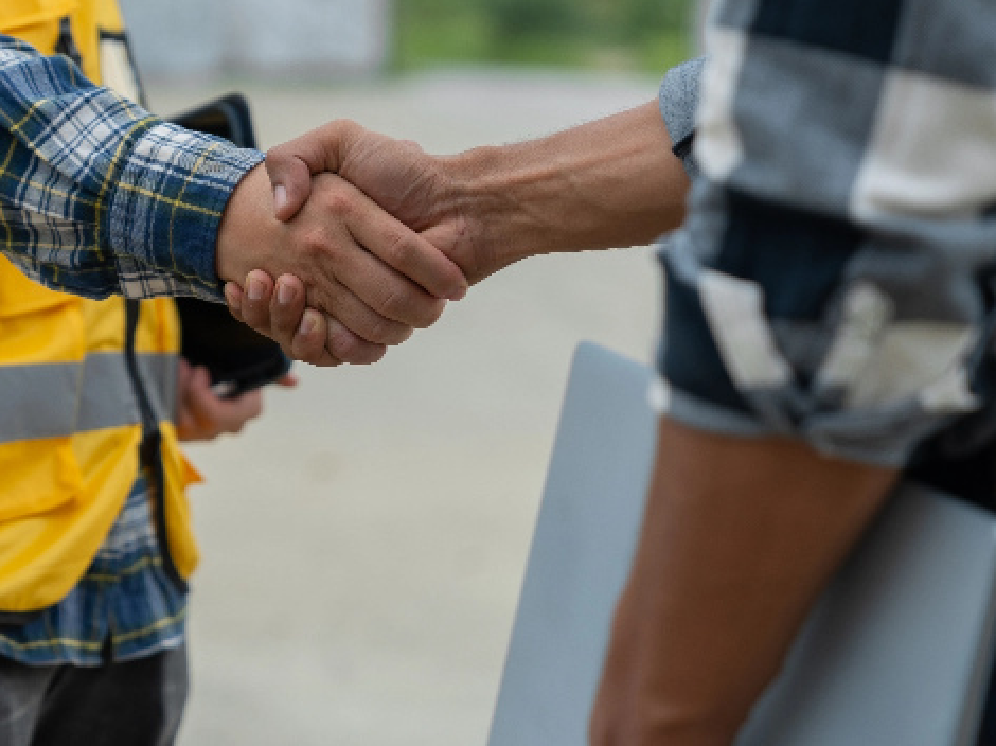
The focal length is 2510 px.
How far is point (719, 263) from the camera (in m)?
1.170
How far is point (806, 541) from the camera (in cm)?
119.9
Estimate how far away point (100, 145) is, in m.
1.612
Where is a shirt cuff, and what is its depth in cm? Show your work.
Location: (172, 210)
Edge pixels: (149, 295), (193, 132)
Apparent size = sqrt((193 - 149)**2 + (295 - 132)**2) = 169 px
True size ~ 11.0 cm
Distance from the camera = focal length * true size / apparent size = 2510 * 11.0 / 169 = 163.4 cm
